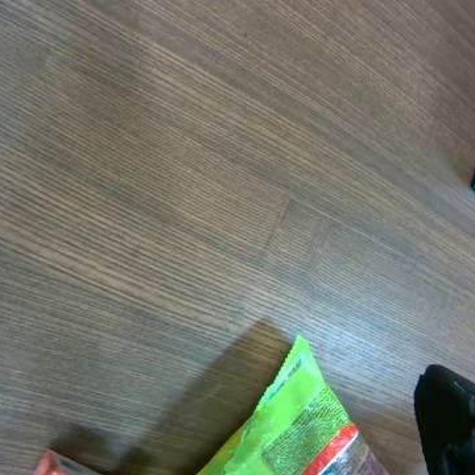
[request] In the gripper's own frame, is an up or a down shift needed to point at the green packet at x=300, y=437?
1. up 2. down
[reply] 2
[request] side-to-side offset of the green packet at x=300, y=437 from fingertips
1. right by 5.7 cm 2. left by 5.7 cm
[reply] 1
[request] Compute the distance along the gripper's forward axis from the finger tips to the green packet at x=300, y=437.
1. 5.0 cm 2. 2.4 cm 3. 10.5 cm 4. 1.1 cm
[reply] 3
